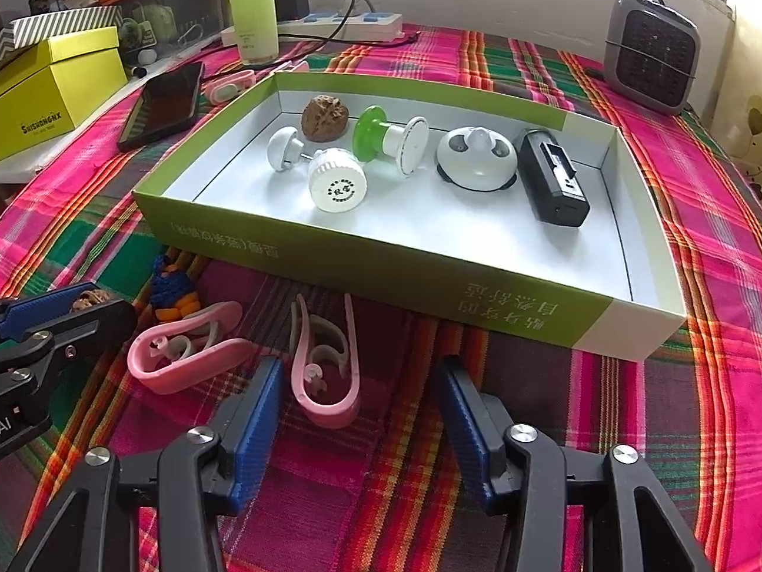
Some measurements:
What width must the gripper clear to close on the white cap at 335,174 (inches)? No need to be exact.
Around 1 in across.
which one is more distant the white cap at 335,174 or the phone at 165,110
The phone is farther.
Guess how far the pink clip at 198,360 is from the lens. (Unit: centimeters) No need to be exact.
11 cm, roughly.
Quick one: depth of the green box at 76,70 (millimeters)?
Estimated at 291 mm.
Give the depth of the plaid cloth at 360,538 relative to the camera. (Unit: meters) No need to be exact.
Estimated at 0.09 m.
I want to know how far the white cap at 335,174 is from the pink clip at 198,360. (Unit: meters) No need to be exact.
Estimated: 0.10 m.
